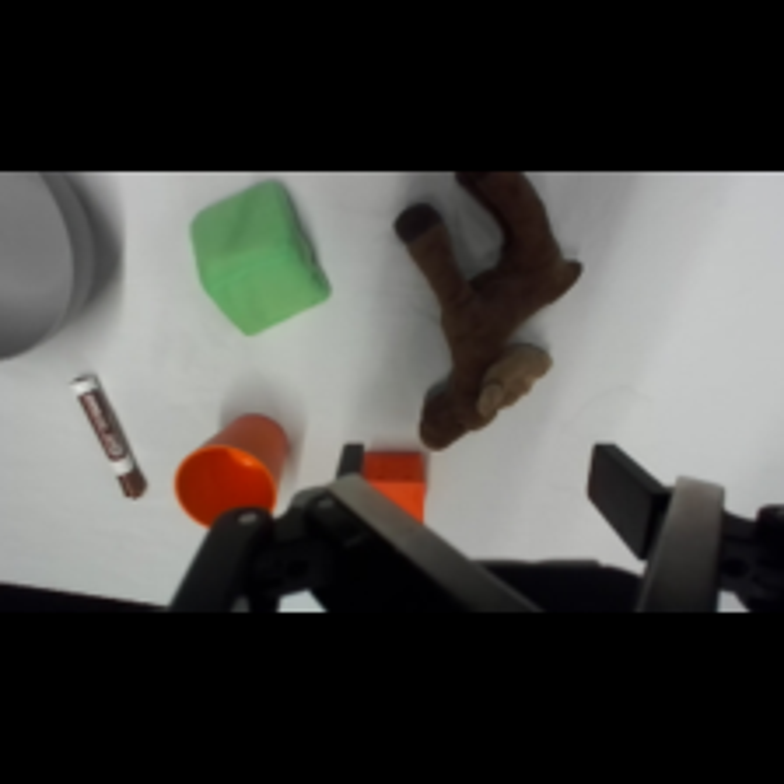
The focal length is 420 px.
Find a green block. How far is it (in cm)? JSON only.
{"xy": [260, 257], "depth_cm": 30.2}
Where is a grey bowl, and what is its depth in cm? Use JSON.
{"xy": [43, 264], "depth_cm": 33.8}
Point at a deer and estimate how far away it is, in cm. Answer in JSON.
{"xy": [484, 302], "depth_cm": 30.7}
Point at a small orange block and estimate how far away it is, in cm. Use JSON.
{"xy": [397, 477], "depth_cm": 36.6}
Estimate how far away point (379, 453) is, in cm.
40.4
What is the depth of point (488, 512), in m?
0.433
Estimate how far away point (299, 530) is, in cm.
10.5
